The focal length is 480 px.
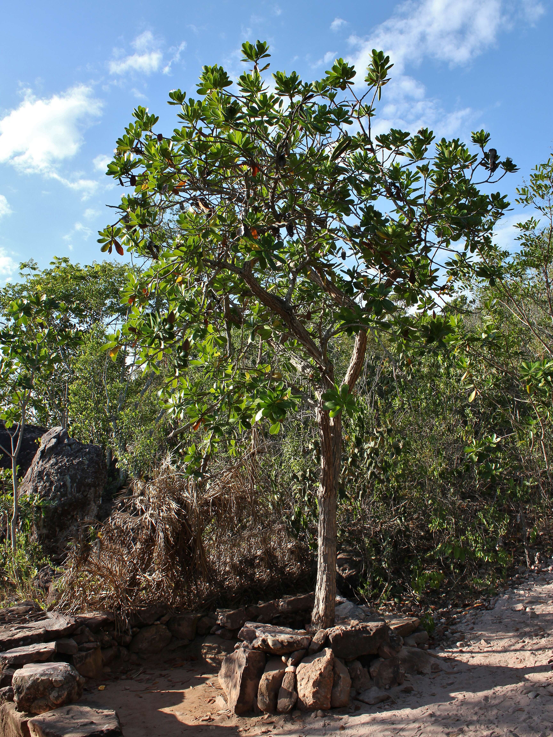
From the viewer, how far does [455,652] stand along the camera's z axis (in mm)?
4395

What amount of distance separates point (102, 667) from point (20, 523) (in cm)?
358

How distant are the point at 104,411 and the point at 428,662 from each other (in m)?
9.30

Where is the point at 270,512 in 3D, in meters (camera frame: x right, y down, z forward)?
(-0.07, 1.76, 5.84)

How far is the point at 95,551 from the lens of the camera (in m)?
5.39

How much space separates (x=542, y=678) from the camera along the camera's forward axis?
11.9 feet

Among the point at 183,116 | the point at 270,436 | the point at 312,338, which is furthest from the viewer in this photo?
the point at 270,436

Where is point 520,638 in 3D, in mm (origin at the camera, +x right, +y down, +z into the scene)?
(2239, 2474, 4375)

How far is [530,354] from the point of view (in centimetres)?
643

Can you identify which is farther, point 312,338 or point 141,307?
point 312,338

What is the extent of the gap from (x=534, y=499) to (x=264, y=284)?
4494 mm

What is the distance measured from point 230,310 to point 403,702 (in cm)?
335

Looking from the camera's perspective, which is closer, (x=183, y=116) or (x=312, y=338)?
(x=183, y=116)

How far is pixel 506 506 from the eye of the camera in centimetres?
638

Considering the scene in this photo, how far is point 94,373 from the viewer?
11.9 m

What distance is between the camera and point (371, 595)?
5613mm

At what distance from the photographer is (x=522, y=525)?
6.09 m

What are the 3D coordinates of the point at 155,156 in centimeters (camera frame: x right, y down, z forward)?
(-87, -153, 345)

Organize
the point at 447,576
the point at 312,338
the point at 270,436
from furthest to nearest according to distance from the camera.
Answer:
the point at 270,436, the point at 447,576, the point at 312,338

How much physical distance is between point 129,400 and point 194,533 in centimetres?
628

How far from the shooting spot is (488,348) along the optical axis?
4926 mm

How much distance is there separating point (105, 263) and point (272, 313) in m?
14.1

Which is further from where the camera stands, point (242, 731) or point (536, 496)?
point (536, 496)
